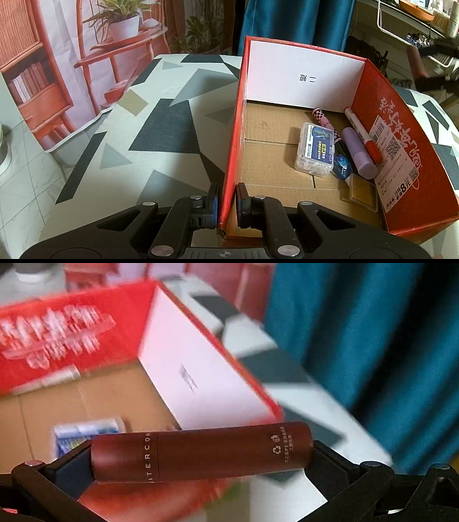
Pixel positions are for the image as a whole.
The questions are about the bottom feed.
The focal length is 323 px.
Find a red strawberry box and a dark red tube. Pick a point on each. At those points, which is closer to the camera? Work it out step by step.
Red strawberry box: pixel (37, 343), depth ≈ 33.5 cm
Dark red tube: pixel (201, 453), depth ≈ 12.2 cm
Compare the depths: 12.2 < 33.5
Answer: dark red tube
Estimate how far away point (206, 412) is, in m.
0.320
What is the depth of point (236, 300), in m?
1.114
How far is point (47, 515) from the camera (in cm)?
6.5
